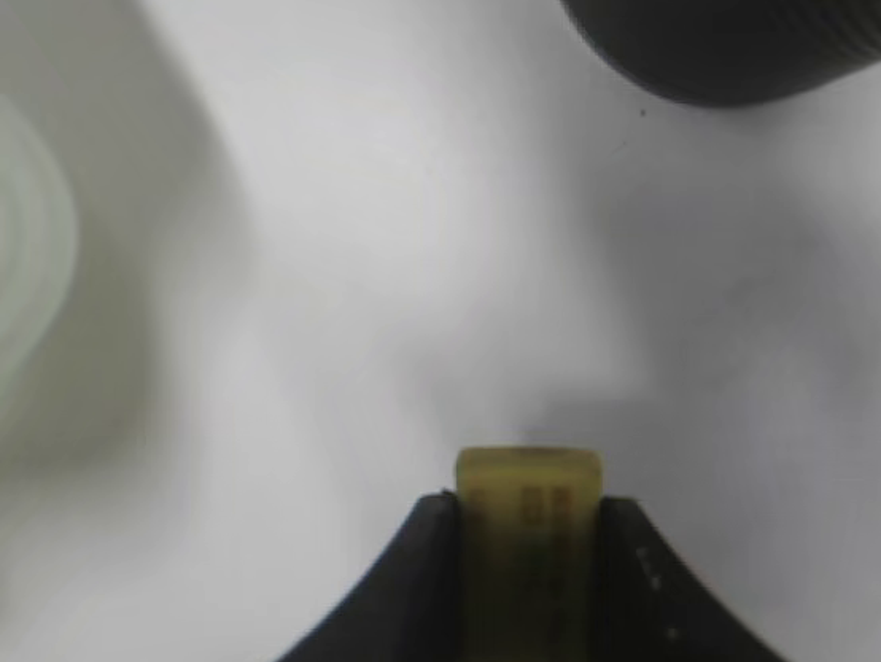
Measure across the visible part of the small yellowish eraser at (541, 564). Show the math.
True span ≈ 1.8 cm
Edge pixels: (463, 564), (592, 564)
Span in pixels = 592 - 463 = 129 px
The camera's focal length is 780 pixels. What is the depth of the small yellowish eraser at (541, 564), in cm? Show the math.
Depth = focal length * true span / span in pixels = 780 * 1.8 / 129 = 10.9 cm
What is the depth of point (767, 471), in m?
0.177
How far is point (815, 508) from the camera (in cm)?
17.8
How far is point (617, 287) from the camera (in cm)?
17.0
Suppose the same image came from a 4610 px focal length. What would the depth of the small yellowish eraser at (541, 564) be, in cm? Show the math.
Depth = focal length * true span / span in pixels = 4610 * 1.8 / 129 = 64.3 cm
